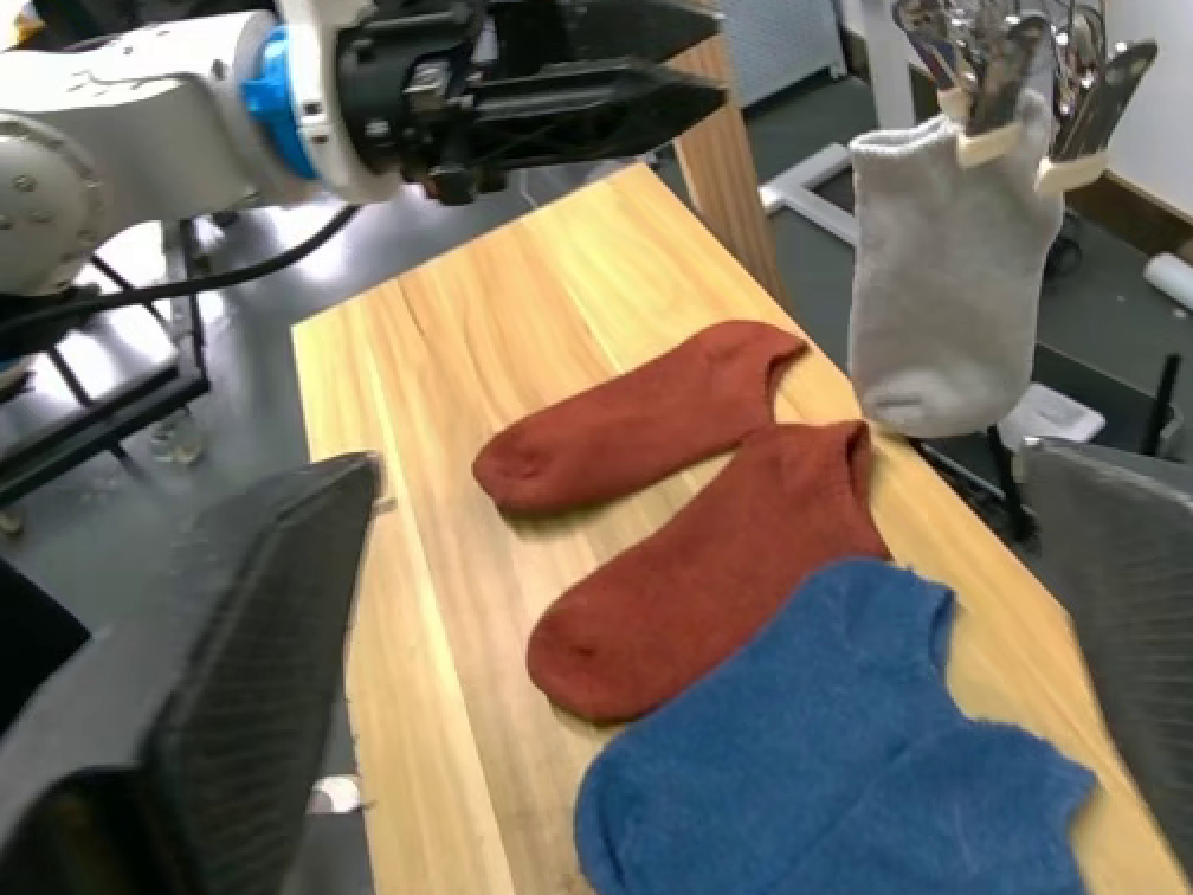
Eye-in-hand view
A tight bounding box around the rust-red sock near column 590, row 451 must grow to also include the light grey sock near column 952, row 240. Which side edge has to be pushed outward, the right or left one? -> right
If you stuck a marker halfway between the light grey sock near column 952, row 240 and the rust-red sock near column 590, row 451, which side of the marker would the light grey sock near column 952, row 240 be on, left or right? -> right
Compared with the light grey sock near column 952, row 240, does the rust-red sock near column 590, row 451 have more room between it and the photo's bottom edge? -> no
